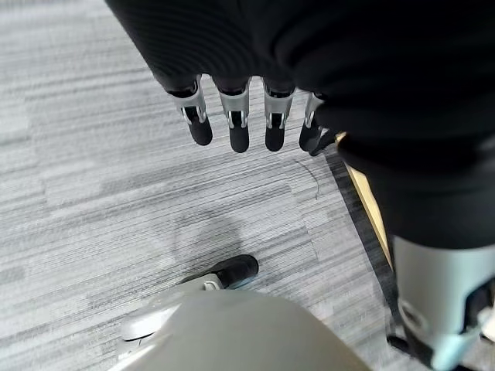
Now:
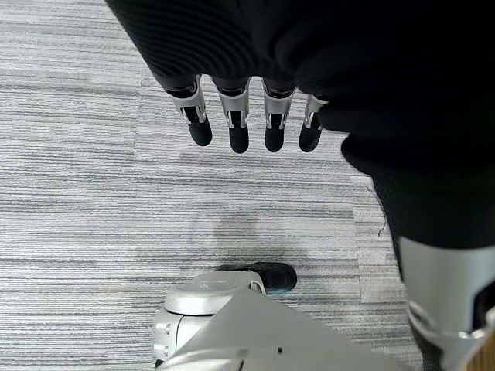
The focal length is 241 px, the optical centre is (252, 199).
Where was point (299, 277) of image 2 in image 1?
[260, 261]
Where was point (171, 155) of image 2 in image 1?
[91, 190]
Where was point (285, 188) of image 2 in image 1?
[222, 184]
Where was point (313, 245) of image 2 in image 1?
[264, 227]
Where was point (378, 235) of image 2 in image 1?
[316, 198]
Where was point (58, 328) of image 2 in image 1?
out of view
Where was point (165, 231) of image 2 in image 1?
[113, 268]
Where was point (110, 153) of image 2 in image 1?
[21, 208]
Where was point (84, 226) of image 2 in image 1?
[20, 295]
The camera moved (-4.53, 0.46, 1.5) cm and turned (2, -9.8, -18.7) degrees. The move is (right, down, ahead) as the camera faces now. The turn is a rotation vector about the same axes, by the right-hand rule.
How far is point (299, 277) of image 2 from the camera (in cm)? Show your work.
Same point in image 1: (260, 261)
Lens distortion: small
With the camera's turn undone = (260, 261) rotated by (-2, 9.8, 18.7) degrees = (279, 277)
Disparity in x = 279 - 299 = -20 px
Pixels from centre = 279 - 252 = 27 px
Depth = (focal length · move right - pixels from centre · move ahead) / disparity = (241 · (-4.53) - 27 · 1.5) / (-20) = (-1091.73 - 40.5) / (-20) = -1132.23 / (-20) = 56.6 cm
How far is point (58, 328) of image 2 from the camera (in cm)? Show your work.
Same point in image 1: out of view, so can't triangulate
Depth by eye ≈ 49.6 cm
